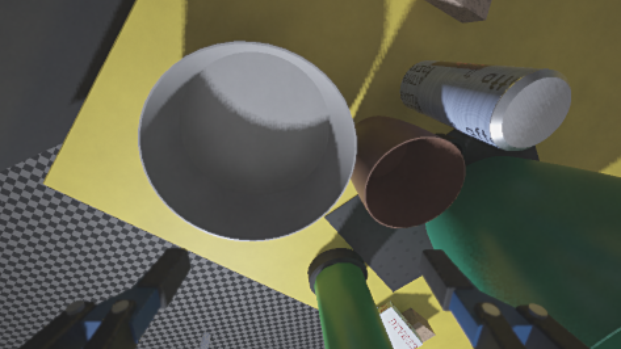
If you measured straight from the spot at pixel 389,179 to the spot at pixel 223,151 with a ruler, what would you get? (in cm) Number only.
19.9
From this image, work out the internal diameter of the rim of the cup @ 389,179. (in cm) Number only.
8.9
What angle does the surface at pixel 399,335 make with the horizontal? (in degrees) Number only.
29
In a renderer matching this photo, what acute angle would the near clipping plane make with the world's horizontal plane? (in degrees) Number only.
28
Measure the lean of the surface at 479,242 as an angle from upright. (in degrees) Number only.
10
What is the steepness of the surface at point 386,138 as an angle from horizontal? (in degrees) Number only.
89
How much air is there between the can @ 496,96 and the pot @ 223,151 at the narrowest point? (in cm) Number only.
7.4
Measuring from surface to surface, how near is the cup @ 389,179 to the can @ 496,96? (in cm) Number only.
1.2
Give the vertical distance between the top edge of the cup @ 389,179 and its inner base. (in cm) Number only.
9.0
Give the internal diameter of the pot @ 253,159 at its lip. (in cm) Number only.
17.4
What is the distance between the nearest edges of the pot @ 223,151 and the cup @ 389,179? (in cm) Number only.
0.6
